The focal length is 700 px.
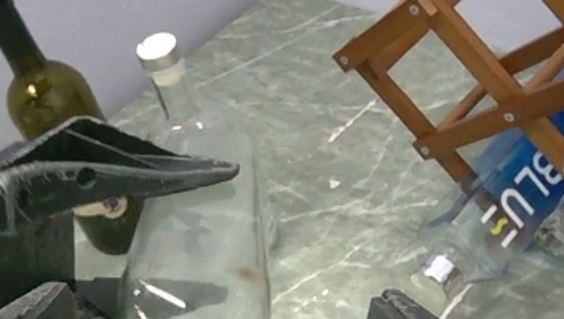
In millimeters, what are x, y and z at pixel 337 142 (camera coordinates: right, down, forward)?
(60, -17, 767)

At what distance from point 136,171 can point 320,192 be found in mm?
445

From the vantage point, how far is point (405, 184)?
70.4 centimetres

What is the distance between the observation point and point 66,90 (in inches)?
23.28

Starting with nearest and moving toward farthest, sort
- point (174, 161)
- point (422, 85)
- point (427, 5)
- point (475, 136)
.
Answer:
point (174, 161)
point (427, 5)
point (475, 136)
point (422, 85)

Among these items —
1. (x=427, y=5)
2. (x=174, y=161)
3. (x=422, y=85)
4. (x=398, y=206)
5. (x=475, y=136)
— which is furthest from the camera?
(x=422, y=85)

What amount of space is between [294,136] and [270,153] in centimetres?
3.5

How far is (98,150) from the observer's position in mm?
303

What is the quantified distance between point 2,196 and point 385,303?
153mm

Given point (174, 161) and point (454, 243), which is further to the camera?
point (454, 243)

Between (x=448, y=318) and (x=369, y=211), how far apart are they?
0.470 ft

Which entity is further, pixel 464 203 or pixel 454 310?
pixel 454 310

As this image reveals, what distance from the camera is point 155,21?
928 mm

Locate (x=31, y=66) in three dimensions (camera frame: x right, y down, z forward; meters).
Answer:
(-0.210, -0.078, 0.577)

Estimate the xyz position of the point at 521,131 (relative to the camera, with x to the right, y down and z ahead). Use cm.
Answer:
(19.5, -2.2, 58.0)

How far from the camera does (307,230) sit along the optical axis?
68.5cm

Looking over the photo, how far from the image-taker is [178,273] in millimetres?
245

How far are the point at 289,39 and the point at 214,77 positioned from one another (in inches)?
4.44

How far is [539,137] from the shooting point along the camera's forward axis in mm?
524

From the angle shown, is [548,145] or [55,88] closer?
[548,145]

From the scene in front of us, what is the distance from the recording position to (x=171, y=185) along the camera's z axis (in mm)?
294

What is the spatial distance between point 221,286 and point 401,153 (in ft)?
1.695

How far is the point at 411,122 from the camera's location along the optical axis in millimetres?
616
